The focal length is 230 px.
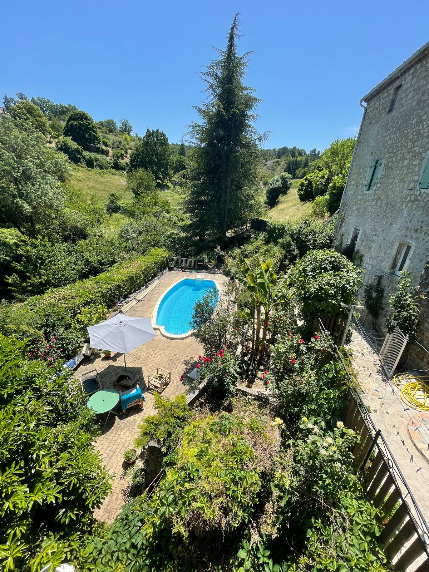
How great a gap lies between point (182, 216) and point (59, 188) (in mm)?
18065

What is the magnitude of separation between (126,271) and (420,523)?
15.4 m

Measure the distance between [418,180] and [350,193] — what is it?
669 cm

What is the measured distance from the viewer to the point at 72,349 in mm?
9422

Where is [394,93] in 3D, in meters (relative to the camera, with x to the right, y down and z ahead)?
(8.58, -9.19, 10.73)

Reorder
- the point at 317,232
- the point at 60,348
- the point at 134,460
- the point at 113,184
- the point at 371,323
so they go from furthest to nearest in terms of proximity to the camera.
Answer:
the point at 113,184 → the point at 317,232 → the point at 371,323 → the point at 60,348 → the point at 134,460

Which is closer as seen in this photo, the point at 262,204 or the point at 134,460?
the point at 134,460

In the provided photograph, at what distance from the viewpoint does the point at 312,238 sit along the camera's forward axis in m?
18.0

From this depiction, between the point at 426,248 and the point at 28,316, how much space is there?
51.1ft

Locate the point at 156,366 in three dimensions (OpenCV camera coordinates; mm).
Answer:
(-2453, 3411, 9570)

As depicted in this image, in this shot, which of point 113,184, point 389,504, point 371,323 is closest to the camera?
point 389,504

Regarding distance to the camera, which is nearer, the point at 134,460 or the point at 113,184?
the point at 134,460

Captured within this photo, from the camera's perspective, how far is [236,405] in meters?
6.25

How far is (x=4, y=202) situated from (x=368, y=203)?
26.2 m

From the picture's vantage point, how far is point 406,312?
7.67m

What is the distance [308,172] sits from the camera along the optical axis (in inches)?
1826

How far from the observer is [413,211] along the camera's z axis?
30.0 ft

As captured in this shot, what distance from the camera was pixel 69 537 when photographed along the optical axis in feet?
10.7

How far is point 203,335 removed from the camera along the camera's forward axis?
8070 millimetres

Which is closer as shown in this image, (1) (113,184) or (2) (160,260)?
(2) (160,260)

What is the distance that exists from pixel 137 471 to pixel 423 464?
21.4ft

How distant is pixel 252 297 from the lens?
7695 mm

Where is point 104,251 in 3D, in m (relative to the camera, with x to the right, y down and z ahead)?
(-8.60, -2.67, 17.62)
